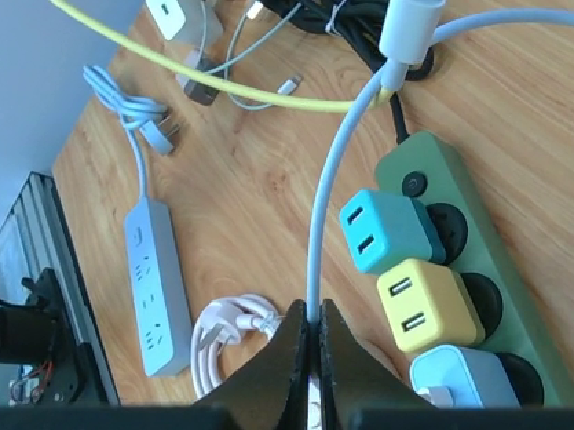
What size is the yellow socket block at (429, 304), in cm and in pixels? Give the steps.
Real span ≈ 4.0 cm
Endpoints: (414, 260), (442, 343)
Span in pixels = √((442 − 414)² + (343 − 260)²) = 88 px
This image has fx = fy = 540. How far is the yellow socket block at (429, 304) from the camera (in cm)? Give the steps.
Distance from the camera = focal length × real span ÷ span in pixels = 540 × 4.0 ÷ 88 = 24.5 cm
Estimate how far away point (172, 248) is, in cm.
50.2
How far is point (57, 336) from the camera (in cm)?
60.7
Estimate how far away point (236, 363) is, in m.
0.422
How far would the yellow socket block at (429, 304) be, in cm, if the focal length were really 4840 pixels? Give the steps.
Distance from the camera = focal length × real span ÷ span in pixels = 4840 × 4.0 ÷ 88 = 220.0 cm
